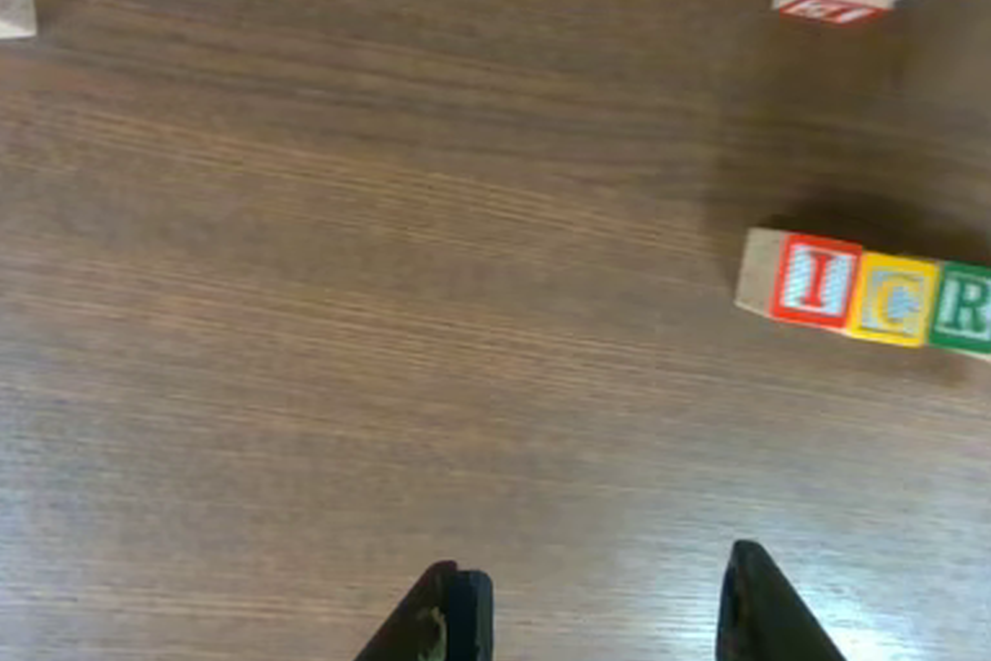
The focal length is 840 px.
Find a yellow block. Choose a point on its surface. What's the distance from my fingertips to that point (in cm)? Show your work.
Where the fingertips would meet: at (565, 606), depth ≈ 9.5 cm
Yellow block: at (896, 290), depth ≈ 29.0 cm
Ahead = object depth - fingertip depth = 29.0 - 9.5 = 19.5 cm
Right of the fingertips ≈ 11.3 cm
Down from the fingertips ≈ -4.0 cm
Total distance = √(ahead² + right² + down²) = √(19.5² + 11.3² + (-4.0)²) = 22.9 cm
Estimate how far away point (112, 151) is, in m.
0.27
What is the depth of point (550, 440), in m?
0.31
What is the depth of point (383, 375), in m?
0.29
